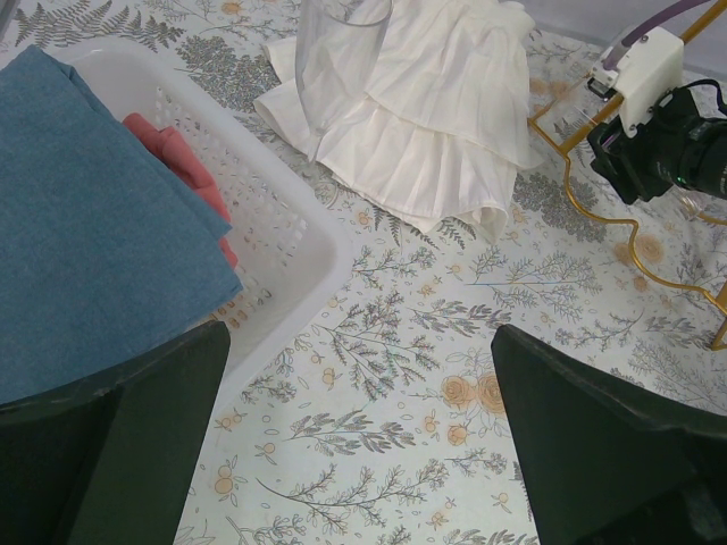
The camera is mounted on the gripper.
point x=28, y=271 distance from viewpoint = 275 mm
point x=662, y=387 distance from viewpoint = 465 mm
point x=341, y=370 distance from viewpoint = 388 mm
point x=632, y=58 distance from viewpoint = 344 mm
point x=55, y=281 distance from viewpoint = 281 mm
